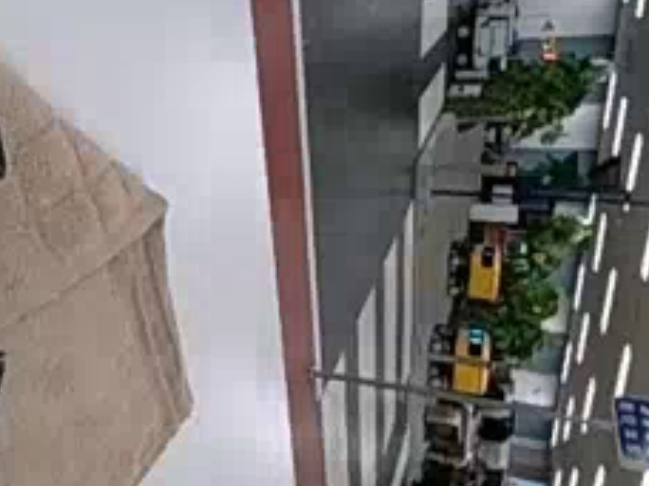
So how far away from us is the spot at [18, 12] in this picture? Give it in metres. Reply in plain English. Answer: Along the camera's viewing axis, the spot at [18, 12] is 0.257 metres out.
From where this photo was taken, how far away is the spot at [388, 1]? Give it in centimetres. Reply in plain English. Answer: The distance from the camera to the spot at [388, 1] is 486.5 centimetres.
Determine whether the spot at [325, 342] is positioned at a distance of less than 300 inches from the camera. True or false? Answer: true
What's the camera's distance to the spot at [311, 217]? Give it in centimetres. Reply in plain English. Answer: The spot at [311, 217] sits 354.8 centimetres from the camera.
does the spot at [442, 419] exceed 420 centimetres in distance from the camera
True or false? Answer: true
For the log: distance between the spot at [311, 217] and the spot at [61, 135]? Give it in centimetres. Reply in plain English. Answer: A string stretched from the spot at [311, 217] to the spot at [61, 135] would measure 329.3 centimetres.
